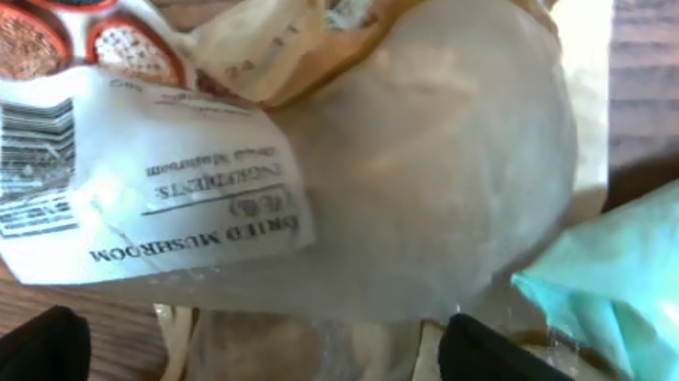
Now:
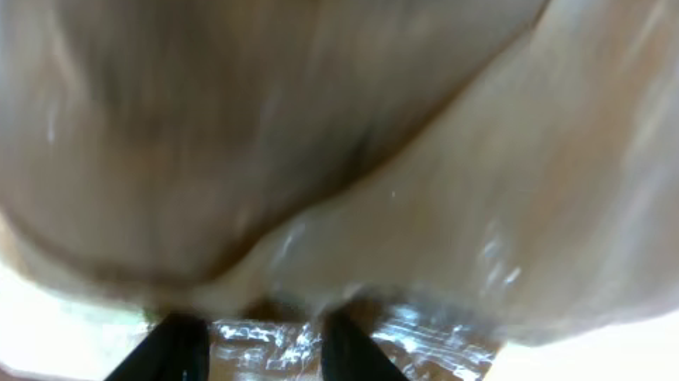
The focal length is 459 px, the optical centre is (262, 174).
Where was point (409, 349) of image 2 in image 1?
out of view
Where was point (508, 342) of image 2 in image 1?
out of view
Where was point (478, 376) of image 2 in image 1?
out of view
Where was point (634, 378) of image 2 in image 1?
out of view
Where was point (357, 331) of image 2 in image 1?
on the gripper
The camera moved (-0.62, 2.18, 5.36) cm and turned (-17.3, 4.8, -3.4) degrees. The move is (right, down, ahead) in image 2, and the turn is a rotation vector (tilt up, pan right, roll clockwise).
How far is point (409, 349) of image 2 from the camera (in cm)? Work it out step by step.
In image 1: out of view, so can't triangulate
Depth ≈ 10.3 cm
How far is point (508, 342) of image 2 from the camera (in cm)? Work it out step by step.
In image 1: out of view, so can't triangulate
Depth ≈ 9.8 cm
